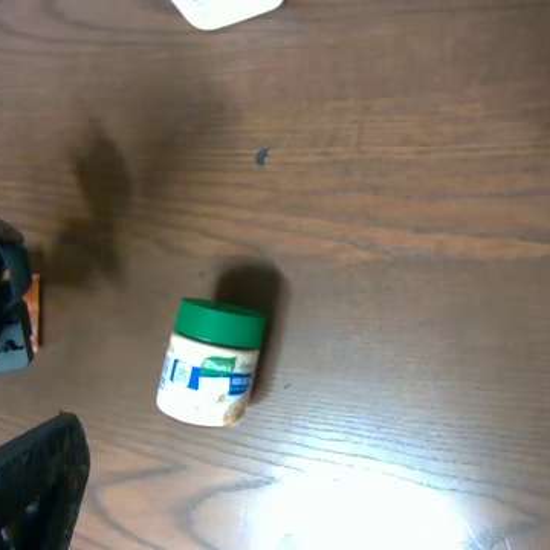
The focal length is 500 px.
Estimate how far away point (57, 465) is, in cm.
8.7
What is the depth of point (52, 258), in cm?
47.1
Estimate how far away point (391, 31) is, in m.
0.395
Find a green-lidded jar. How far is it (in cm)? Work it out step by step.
Pixel: (219, 329)
Opposite edges: (196, 423), (224, 304)
Apparent span = sqrt((224 - 196)**2 + (423 - 304)**2) = 122 px
Physical span ~ 8.7 cm
Distance = focal length * physical span / apparent span = 500 * 8.7 / 122 = 35.7 cm
